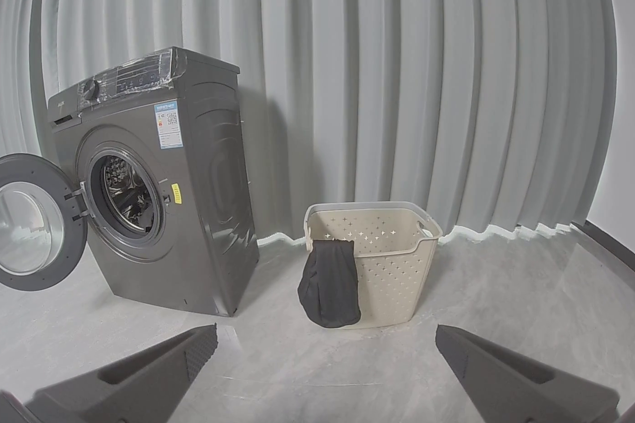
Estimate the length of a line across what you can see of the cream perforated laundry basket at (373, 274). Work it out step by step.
Physical span ≈ 42.0 cm
Endpoints: (371, 202), (375, 327)
Apparent span = √((375 − 371)² + (327 − 202)²) = 125 px
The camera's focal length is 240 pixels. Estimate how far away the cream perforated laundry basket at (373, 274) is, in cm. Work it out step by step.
Depth = focal length × physical span / apparent span = 240 × 42.0 / 125 = 80.6 cm
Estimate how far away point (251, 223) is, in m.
1.00
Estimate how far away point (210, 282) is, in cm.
68.6
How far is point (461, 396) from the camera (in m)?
0.48
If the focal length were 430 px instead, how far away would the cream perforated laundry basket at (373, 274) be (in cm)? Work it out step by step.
Depth = focal length × physical span / apparent span = 430 × 42.0 / 125 = 144.5 cm
